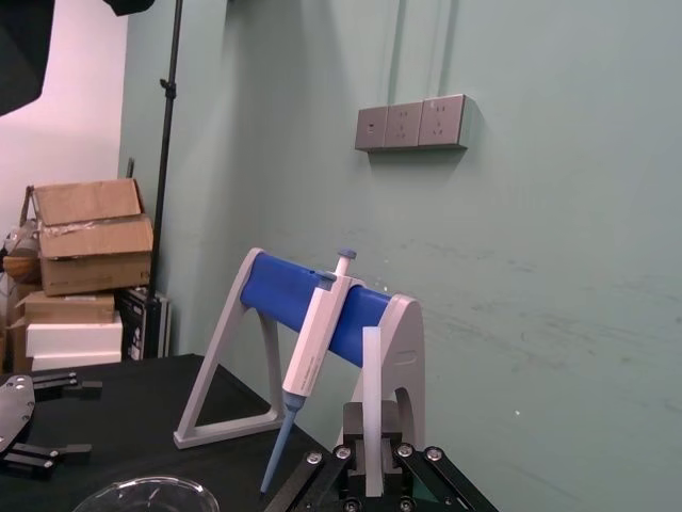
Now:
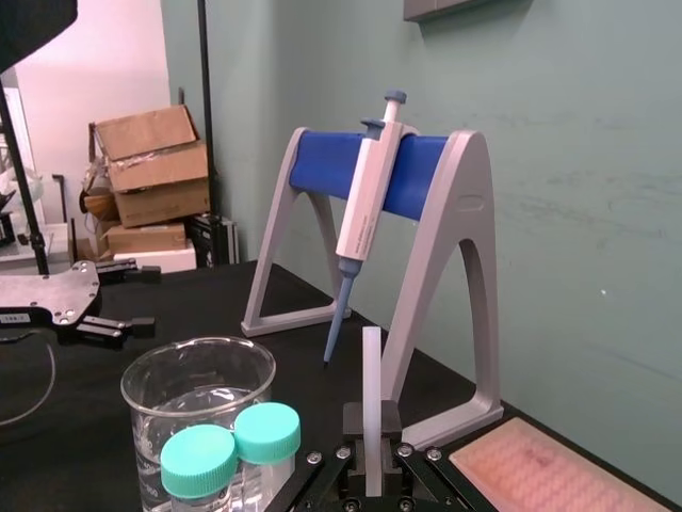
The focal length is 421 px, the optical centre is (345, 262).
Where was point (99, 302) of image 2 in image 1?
[31, 423]
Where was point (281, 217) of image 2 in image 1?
[229, 330]
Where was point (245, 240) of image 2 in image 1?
[178, 319]
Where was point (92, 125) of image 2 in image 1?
[30, 188]
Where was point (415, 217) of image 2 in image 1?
[357, 363]
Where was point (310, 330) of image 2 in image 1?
[246, 442]
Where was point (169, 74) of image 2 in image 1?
[122, 143]
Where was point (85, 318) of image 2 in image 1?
[15, 446]
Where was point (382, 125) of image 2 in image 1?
[333, 278]
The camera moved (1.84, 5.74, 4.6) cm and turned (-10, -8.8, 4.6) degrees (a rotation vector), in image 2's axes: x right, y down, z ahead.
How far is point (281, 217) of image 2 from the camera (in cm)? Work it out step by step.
In image 1: (229, 330)
Lens distortion: small
Without the rotation = (229, 330) rotated by (10, 8.8, -4.6) degrees = (300, 261)
Parallax in y = 261 − 217 = 44 px
Pixels from centre = 261 − 262 = -1 px
Depth = (focal length × move down − pixels from centre × move ahead) / parallax = (421 × 5.74 − (-1) × 4.6) / 44 = (2416.54 − (-4.6)) / 44 = 2421.14 / 44 = 55.0 cm
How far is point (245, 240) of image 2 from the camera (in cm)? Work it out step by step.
In image 1: (178, 319)
Lens distortion: small
Without the rotation = (178, 319) rotated by (10, 8.8, -4.6) degrees = (252, 254)
Parallax in y = 254 − 240 = 14 px
Pixels from centre = 254 − 262 = -8 px
Depth = (focal length × move down − pixels from centre × move ahead) / parallax = (421 × 5.74 − (-8) × 4.6) / 14 = (2416.54 − (-36.8)) / 14 = 2453.34 / 14 = 175.2 cm
